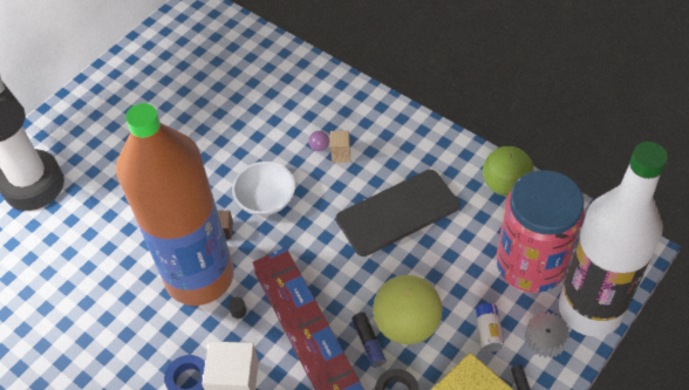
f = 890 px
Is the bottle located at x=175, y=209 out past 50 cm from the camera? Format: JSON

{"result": true}

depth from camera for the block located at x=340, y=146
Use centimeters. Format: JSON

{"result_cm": 117.5}

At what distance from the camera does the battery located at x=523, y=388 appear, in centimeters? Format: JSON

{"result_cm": 99.8}

